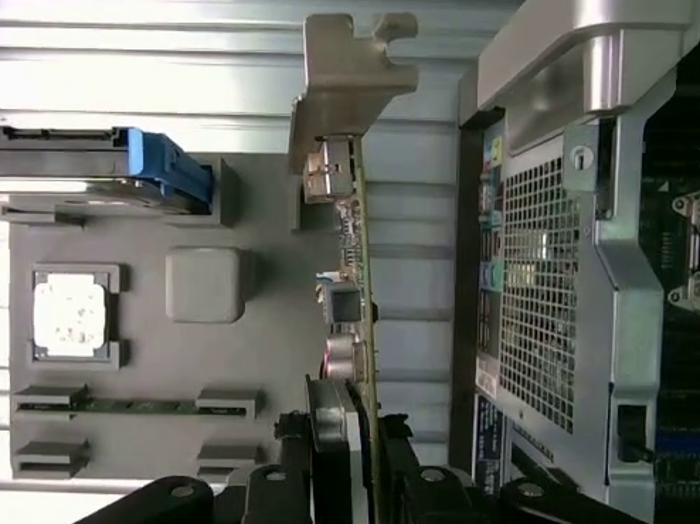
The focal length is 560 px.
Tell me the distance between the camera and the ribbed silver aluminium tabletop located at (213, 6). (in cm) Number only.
35.1
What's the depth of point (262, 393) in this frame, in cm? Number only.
35.0
